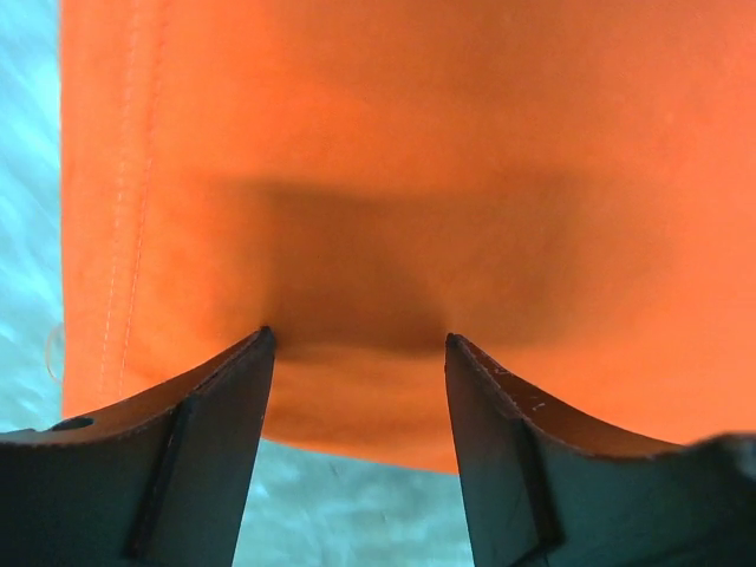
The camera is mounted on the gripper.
Operator: Is the orange cloth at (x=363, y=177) inside 4 centimetres of the manipulator's finger tips?
Robot: No
